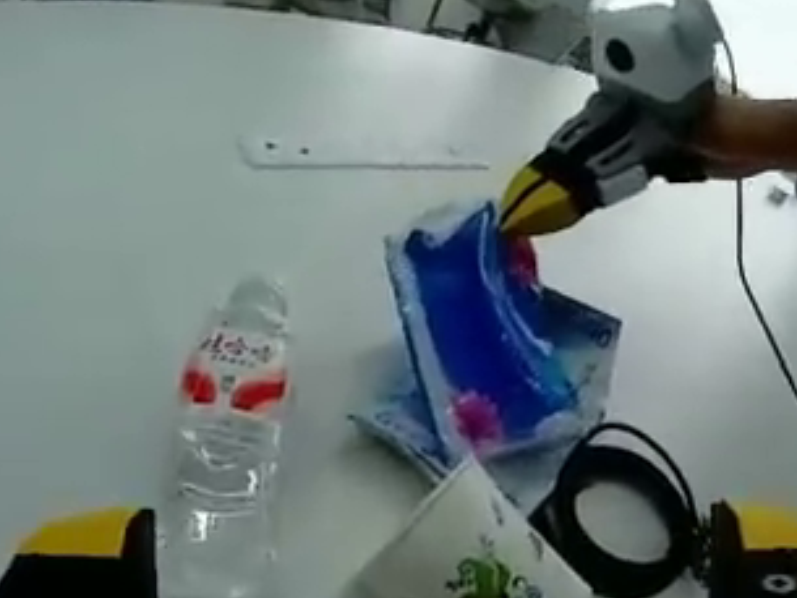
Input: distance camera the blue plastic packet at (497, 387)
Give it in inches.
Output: Estimated at 11.6 in.
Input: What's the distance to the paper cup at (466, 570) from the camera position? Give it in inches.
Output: The camera is 7.1 in from the paper cup at (466, 570).
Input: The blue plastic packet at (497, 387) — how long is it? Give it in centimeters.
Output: My estimate is 14.0 cm.
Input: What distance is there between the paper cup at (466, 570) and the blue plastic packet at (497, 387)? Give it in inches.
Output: 4.9 in
